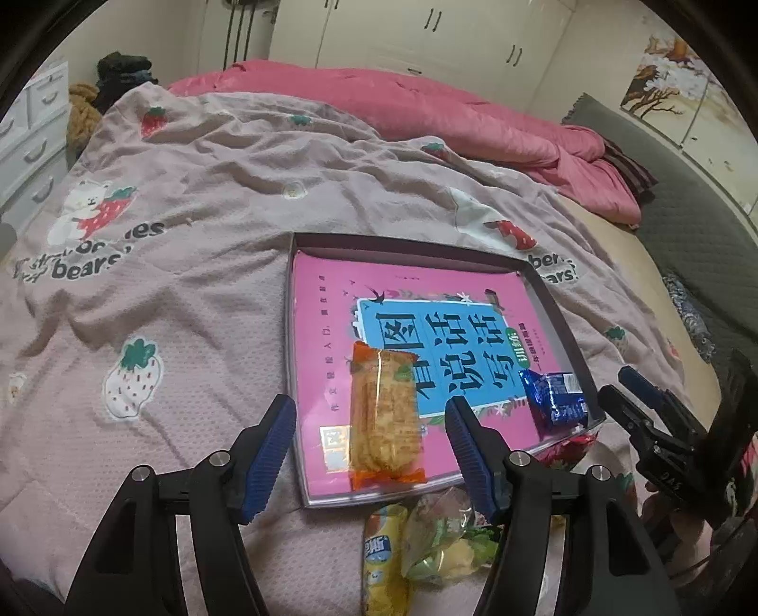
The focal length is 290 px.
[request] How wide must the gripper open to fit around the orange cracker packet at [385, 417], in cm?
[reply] approximately 4.7 centimeters
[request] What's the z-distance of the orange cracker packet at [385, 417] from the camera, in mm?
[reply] approximately 182 millimeters
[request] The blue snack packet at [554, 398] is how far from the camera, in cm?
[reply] approximately 23.0 centimeters
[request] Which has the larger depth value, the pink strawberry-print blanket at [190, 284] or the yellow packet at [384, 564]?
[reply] the pink strawberry-print blanket
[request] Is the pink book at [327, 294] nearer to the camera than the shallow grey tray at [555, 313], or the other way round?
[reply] the pink book
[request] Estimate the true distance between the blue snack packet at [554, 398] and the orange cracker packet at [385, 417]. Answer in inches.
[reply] approximately 6.7 inches
